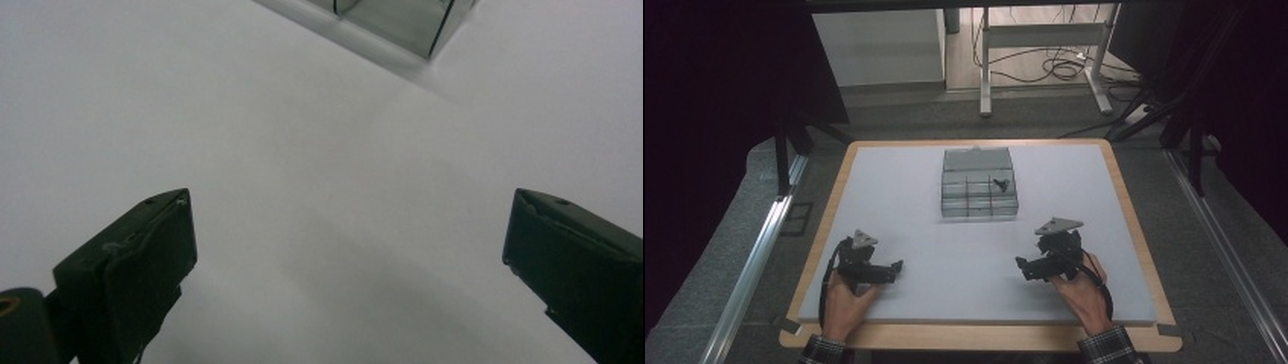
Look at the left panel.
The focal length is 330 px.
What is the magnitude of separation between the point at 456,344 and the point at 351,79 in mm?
135

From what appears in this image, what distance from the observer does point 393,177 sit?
155 mm

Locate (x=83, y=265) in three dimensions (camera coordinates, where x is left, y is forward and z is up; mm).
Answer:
(41, 57, -15)

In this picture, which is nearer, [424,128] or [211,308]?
[211,308]

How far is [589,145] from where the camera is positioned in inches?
6.49

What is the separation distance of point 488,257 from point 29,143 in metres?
0.220

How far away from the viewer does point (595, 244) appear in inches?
2.51

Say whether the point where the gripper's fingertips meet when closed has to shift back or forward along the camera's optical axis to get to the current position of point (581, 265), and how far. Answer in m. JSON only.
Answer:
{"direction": "back", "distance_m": 0.046}

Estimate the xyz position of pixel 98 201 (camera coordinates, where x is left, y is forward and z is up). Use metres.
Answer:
(0.101, 0.148, -0.009)

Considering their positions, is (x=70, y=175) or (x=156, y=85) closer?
(x=70, y=175)

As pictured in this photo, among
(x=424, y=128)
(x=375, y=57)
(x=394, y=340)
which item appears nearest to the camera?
(x=394, y=340)

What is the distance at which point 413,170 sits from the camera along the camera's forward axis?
15.6 cm

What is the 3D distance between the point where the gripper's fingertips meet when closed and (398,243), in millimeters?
43

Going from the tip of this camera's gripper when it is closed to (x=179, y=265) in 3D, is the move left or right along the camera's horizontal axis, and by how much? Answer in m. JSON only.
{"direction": "left", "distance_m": 0.044}

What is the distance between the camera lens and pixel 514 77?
0.183 meters

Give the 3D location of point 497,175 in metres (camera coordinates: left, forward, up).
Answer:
(-0.084, 0.156, 0.003)

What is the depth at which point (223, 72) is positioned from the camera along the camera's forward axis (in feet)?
0.594

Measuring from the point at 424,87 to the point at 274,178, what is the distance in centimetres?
9.6

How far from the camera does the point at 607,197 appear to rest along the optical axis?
0.498 ft

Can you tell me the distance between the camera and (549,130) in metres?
0.168

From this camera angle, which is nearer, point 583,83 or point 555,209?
point 555,209

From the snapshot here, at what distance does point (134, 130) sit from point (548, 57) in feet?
0.763

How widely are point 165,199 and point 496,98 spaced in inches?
6.73

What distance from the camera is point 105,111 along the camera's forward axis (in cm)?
16.8

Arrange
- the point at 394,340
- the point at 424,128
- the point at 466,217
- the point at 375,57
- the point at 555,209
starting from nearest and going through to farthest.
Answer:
1. the point at 555,209
2. the point at 394,340
3. the point at 466,217
4. the point at 424,128
5. the point at 375,57

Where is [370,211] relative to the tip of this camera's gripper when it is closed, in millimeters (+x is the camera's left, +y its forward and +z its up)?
(-13, 35, -7)

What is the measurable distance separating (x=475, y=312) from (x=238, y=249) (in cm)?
9.9
